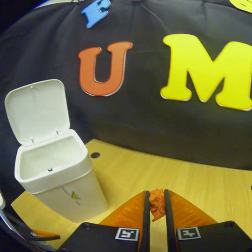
<question>Along the viewing direction, how far away is the wooden counter @ <224, 189>?
A) 4.3 cm
B) 35.7 cm
C) 8.7 cm
D) 17.6 cm</question>
<answer>B)</answer>
<question>Give me the range from the camera to the crumpled orange paper ball @ <157, 203>.
A) 2.4 cm
B) 5.1 cm
C) 24.0 cm
D) 11.1 cm</question>
<answer>D)</answer>
<question>Measure how far the crumpled orange paper ball @ <157, 203> and the wooden counter @ <224, 189> are from each other.
A) 110.9 cm
B) 71.6 cm
C) 46.3 cm</question>
<answer>C)</answer>
<question>the camera and pixel <134, 90> more than 38 cm apart?
A) No
B) Yes</question>
<answer>B)</answer>
<question>Can you tell how far pixel <56, 190> is from the camera?
A) 22.1 cm
B) 11.3 cm
C) 5.8 cm</question>
<answer>A)</answer>
<question>Quick one: depth of pixel <70, 62>?
A) 34.4 cm
B) 121.7 cm
C) 18.3 cm
D) 64.8 cm</question>
<answer>D)</answer>
